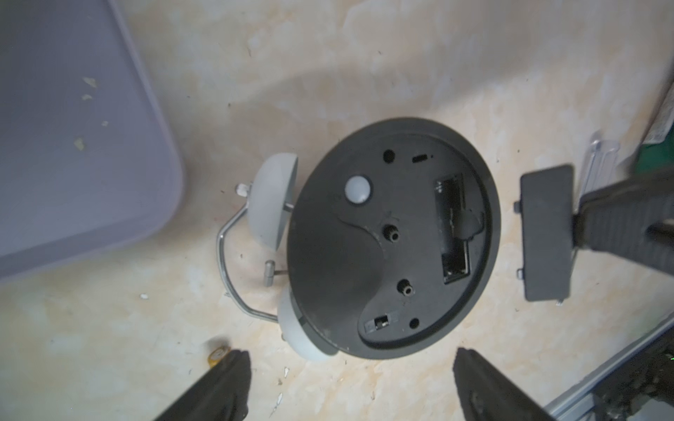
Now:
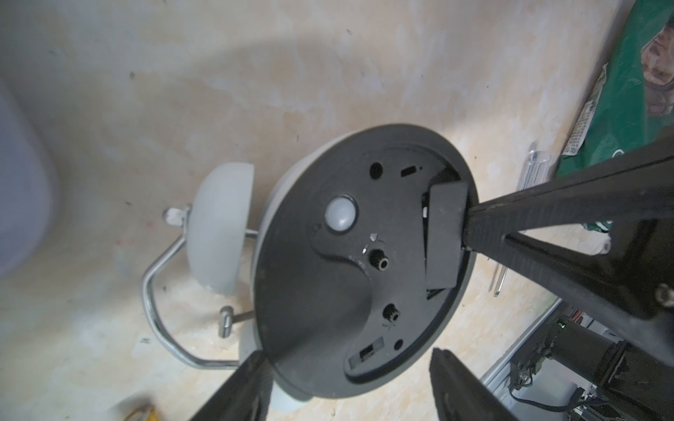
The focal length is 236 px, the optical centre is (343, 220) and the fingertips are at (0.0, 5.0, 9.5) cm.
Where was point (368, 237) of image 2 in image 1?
[382, 212]
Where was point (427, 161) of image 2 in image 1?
[438, 150]
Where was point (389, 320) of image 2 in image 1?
[403, 294]
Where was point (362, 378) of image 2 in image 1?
[377, 345]
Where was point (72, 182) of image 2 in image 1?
[193, 177]
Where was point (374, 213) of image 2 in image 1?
[387, 192]
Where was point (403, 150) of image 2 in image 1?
[414, 140]
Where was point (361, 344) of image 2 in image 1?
[375, 311]
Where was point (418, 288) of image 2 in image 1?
[434, 269]
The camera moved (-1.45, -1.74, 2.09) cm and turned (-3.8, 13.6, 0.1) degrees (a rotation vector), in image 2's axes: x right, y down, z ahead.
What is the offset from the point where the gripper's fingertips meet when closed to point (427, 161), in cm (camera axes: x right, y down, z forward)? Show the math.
Same point in image 1: (438, 150)
Lens distortion: small
With the camera's turn undone = (438, 150) rotated by (3.8, -13.6, -0.1) degrees = (379, 137)
Parallax in x = 379 - 427 = -48 px
Pixels from centre = 379 - 343 = 36 px
Depth = (focal length * move right - pixels from centre * move ahead) / parallax = (236 * (-1.45) - 36 * 2.09) / (-48) = (-342.2 - 75.24) / (-48) = -417.44 / (-48) = 8.7 cm
Right of the camera ~ 3.1 cm
Down from the camera ~ -2.0 cm
Offset = (right, down, depth) - fingertips = (3.1, -2.0, 8.7) - (0.0, 5.0, 9.5) = (3.1, -7.0, -0.8) cm
Would closing now pinch that exact spot? no
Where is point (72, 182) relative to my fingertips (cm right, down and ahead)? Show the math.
Same point in image 1: (193, 177)
Lens distortion: small, but non-square pixels can throw off triangulation
Depth by eye ~ 8.4 cm
Right of the camera = (x - centre x) * depth / focal length = (72 - 343) * 8.4 / 236 = -9.6 cm
Down from the camera = (y - centre y) * depth / focal length = (182 - 220) * 8.4 / 236 = -1.4 cm
Offset = (right, down, depth) - fingertips = (-9.6, -1.4, 8.4) - (0.0, 5.0, 9.5) = (-9.6, -6.4, -1.1) cm
Would closing now pinch that exact spot? no
